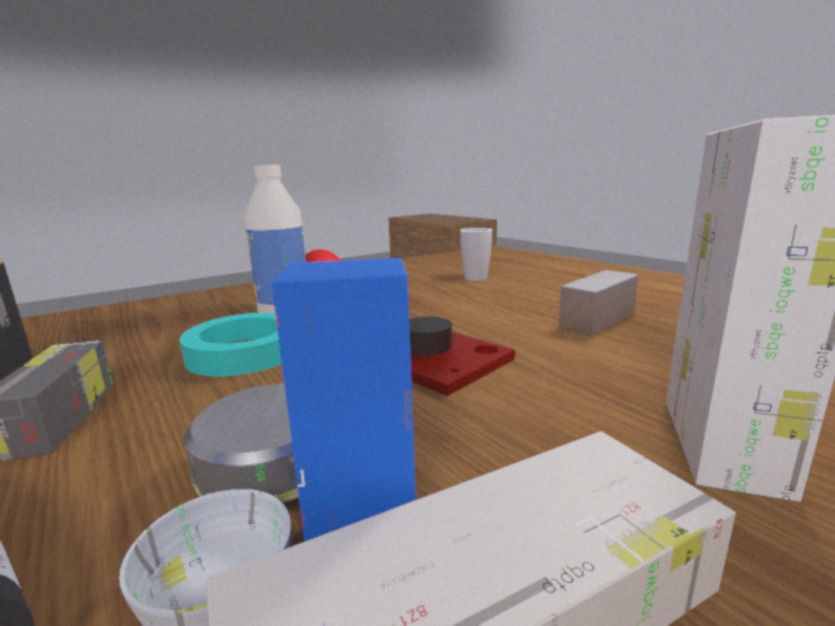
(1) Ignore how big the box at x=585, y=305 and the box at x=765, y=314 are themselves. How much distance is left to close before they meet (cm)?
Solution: ~13.9 cm
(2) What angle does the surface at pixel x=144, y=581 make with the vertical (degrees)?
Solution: ~13 degrees
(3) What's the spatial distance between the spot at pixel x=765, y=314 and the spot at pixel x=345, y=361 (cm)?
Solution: ~19.3 cm
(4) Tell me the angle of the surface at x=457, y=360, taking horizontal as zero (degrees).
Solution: ~0 degrees
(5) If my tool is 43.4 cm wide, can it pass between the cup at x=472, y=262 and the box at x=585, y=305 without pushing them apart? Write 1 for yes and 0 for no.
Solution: 0
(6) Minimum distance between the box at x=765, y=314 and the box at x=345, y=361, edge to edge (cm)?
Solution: ~15.3 cm
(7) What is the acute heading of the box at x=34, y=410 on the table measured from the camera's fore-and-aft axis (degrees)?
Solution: ~13 degrees
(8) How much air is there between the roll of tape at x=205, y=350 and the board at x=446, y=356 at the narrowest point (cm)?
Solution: ~5.0 cm
